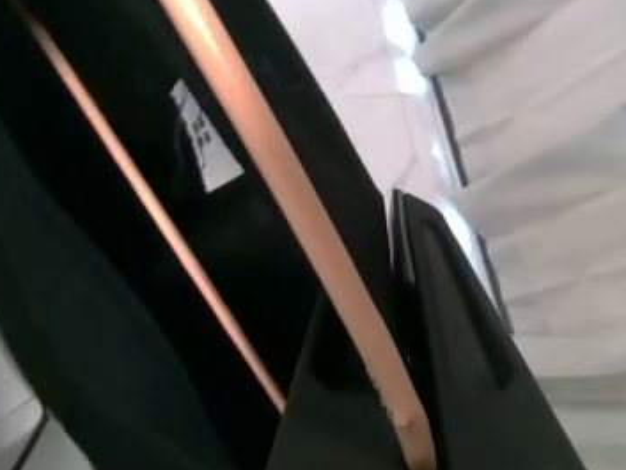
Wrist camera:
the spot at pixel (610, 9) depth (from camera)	1.13 m
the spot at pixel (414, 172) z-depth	1.43 m
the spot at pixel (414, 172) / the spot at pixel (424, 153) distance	0.07 m
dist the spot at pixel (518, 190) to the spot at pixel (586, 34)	0.36 m
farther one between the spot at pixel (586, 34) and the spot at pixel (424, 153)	the spot at pixel (424, 153)
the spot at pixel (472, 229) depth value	1.44 m
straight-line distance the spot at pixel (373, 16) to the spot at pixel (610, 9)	0.59 m
